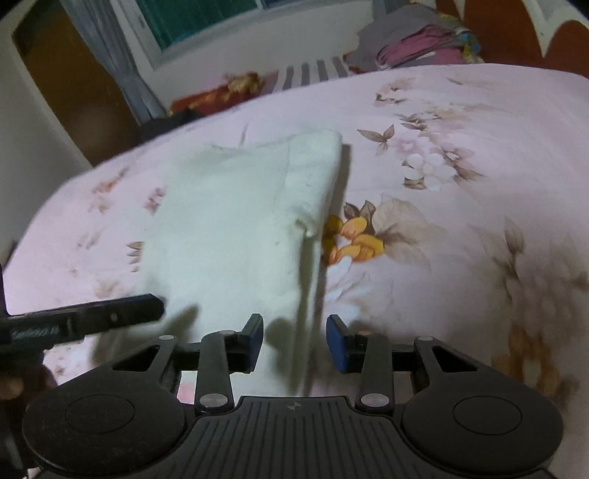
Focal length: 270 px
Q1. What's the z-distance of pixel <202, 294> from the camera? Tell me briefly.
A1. Somewhere near 0.191 m.

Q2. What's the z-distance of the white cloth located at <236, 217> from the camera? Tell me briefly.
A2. Somewhere near 0.212 m.

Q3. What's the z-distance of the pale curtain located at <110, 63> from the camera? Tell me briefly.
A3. Somewhere near 1.177 m.

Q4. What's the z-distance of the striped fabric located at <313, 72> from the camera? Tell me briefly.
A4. Somewhere near 1.263 m.

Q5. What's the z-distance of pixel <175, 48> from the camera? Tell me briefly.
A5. Somewhere near 1.332 m.

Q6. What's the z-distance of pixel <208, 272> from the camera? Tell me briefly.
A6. Somewhere near 0.191 m.

